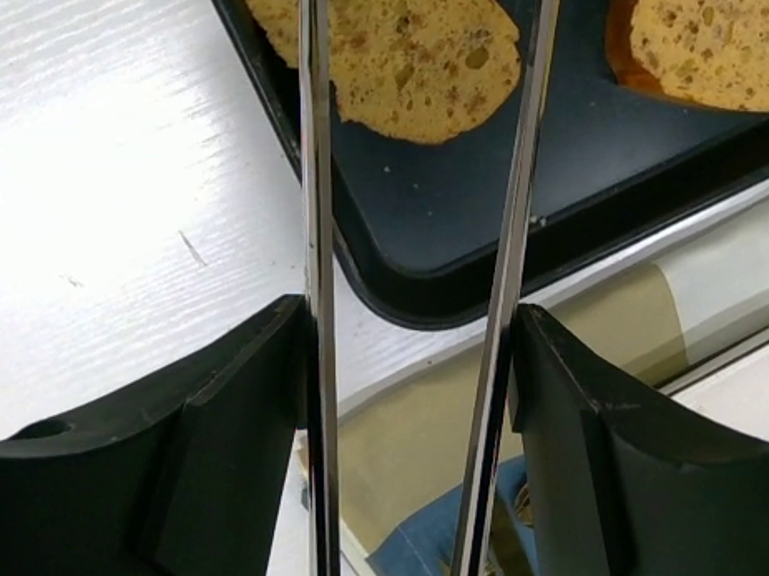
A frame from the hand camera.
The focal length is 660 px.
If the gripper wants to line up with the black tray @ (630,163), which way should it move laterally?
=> right
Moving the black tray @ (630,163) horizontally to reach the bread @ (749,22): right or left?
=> right
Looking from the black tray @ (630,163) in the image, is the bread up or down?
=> up
